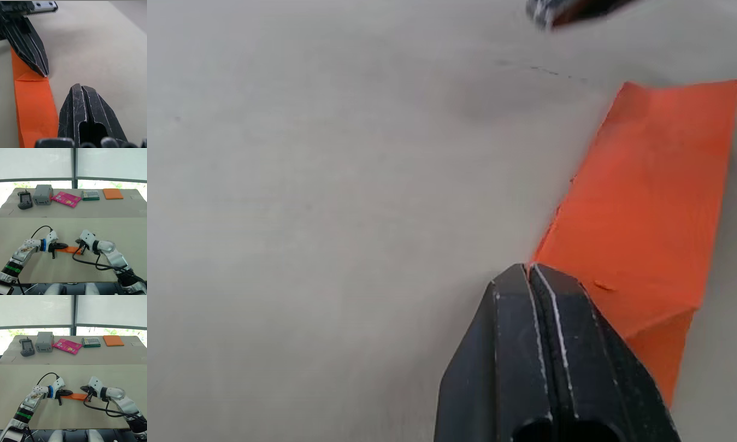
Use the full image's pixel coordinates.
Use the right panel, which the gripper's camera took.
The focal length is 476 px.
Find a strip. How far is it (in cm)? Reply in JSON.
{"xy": [648, 203], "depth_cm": 11.7}
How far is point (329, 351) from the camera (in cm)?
9.3
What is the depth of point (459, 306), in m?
0.102
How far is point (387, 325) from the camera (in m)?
0.097
